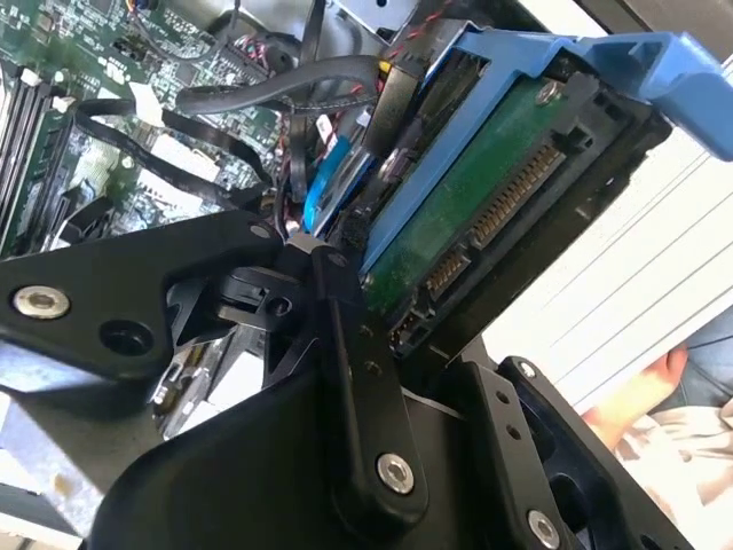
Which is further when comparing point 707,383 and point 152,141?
point 707,383

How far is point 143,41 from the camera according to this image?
0.917 ft

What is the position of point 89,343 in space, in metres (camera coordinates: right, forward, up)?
(-0.038, 0.061, -0.009)

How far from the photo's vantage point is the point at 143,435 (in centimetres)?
6.5

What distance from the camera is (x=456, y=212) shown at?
0.104 m

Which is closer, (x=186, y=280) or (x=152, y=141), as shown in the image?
(x=186, y=280)

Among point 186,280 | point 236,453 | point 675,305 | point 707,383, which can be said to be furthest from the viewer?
point 707,383

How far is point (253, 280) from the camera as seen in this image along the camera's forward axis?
0.101 meters

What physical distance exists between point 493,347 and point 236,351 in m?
0.271

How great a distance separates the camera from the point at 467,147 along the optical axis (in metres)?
0.111

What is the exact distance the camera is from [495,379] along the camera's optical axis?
101 millimetres

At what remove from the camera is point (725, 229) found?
0.361 m

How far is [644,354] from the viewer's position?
43.1 cm

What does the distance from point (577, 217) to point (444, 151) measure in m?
0.041

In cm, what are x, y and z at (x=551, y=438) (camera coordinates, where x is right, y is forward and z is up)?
(4.3, 10.3, -3.8)

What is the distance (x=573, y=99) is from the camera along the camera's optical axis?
8.3 centimetres

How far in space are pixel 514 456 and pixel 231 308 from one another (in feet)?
0.214

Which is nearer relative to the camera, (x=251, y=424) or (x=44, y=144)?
(x=251, y=424)

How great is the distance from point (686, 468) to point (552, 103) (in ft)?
2.318

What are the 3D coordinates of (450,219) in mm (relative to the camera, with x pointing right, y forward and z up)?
(20, 105, 13)

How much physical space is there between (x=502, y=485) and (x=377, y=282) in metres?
0.063

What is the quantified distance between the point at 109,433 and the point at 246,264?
0.160ft

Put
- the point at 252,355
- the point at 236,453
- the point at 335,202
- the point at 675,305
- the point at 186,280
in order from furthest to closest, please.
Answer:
the point at 675,305 → the point at 252,355 → the point at 335,202 → the point at 186,280 → the point at 236,453
